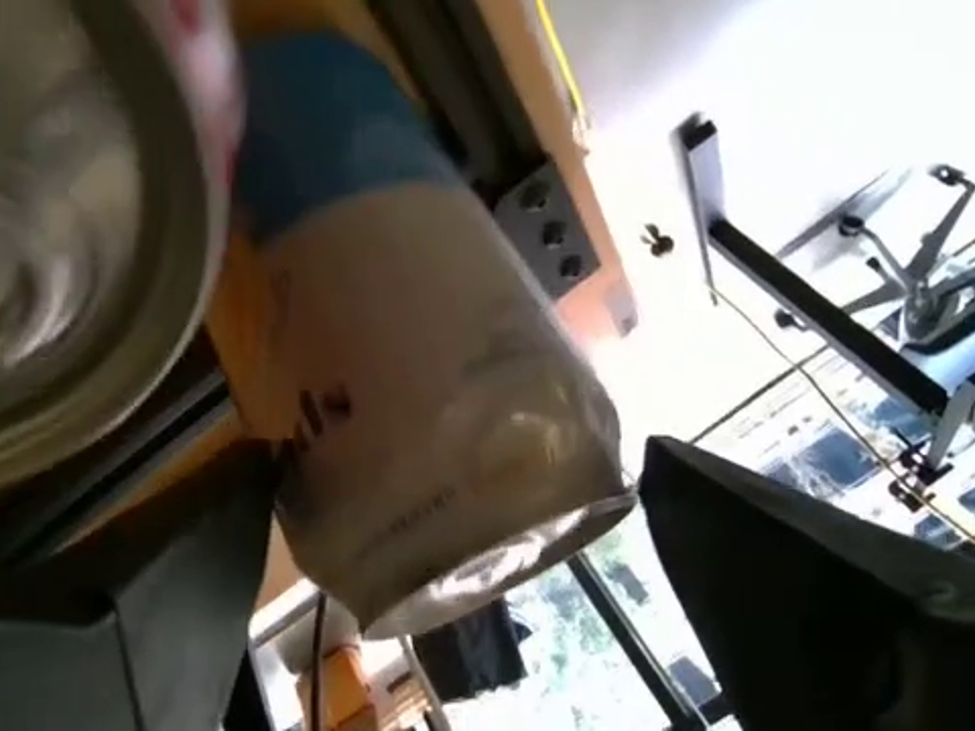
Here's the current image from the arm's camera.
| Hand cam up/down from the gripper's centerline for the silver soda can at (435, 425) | Up. |
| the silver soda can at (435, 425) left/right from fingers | 4 mm to the left. |
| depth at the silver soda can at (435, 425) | 99 mm. |
